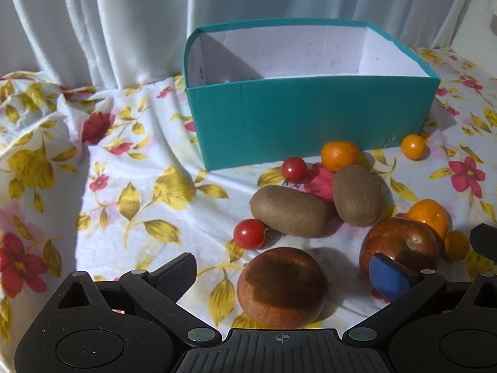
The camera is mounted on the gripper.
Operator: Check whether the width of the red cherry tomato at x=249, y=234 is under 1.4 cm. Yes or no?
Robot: No
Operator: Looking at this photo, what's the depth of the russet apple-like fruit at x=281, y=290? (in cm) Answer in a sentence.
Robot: The depth of the russet apple-like fruit at x=281, y=290 is 17.3 cm.
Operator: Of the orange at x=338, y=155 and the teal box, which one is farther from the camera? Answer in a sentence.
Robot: In this photo, of the teal box and the orange at x=338, y=155, the more distant one is the orange.
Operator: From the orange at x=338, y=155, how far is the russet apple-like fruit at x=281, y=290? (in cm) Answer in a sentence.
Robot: Measured in 3D, the distance from the orange at x=338, y=155 to the russet apple-like fruit at x=281, y=290 is 16.0 cm.
